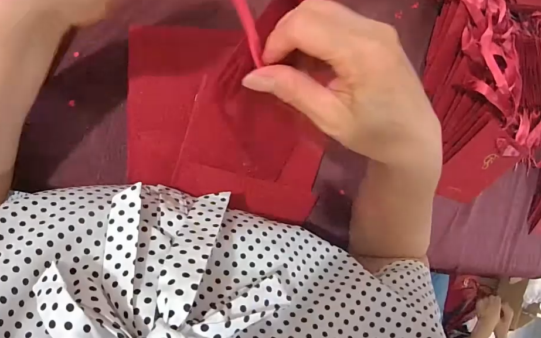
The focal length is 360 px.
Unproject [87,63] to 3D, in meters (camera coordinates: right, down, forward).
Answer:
(-0.152, -0.087, 0.263)

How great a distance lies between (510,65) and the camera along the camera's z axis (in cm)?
42.2

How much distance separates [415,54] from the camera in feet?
1.47

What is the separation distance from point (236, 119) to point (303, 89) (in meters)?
0.12

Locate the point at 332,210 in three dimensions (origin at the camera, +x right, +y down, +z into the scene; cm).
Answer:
(6.9, 4.7, 39.6)

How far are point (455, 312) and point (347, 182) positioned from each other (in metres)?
0.80

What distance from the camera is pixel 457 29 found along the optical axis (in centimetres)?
40.5

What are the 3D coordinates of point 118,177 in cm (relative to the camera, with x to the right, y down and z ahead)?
(-12.7, 0.9, 28.4)

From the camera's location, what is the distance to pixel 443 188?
0.47m

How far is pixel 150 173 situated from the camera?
287 mm

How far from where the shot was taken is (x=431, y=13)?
469 millimetres

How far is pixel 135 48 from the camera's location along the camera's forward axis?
274 mm

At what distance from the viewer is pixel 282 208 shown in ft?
1.10

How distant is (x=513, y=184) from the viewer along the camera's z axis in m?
0.62
